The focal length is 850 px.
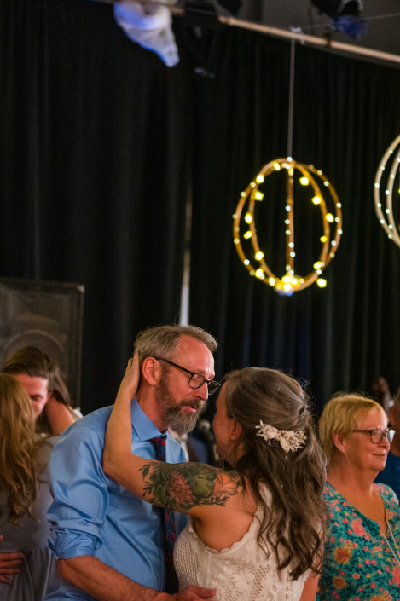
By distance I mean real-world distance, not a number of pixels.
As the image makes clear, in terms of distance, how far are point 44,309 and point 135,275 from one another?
102cm

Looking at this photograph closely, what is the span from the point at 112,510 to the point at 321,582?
867 mm

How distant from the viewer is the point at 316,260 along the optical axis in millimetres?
7257

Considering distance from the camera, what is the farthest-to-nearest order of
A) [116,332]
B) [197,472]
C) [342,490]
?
[116,332] > [342,490] > [197,472]

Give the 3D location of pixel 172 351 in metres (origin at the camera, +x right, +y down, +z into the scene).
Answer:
(-0.08, 0.15, 2.44)

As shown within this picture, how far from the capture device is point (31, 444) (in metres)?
3.10

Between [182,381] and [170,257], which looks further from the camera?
[170,257]

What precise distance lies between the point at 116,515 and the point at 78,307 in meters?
3.53

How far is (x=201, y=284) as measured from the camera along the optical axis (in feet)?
22.0

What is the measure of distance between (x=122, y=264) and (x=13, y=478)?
11.5 ft

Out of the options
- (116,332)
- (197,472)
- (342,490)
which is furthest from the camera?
(116,332)

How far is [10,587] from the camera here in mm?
3122

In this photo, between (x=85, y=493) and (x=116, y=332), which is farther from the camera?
(x=116, y=332)

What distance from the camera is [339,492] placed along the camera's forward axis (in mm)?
2927

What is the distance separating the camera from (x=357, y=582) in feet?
9.00

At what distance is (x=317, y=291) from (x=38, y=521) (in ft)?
14.5

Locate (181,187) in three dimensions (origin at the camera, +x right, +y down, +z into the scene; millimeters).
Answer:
(-146, -868, 6675)

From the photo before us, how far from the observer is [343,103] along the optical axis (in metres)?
7.37

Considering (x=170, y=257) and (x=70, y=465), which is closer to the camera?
(x=70, y=465)

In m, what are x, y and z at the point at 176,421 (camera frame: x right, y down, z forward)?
(-0.07, 0.35, 2.43)

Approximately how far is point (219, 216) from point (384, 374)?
2.03 m

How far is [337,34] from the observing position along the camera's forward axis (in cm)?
739

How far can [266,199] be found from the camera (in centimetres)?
700
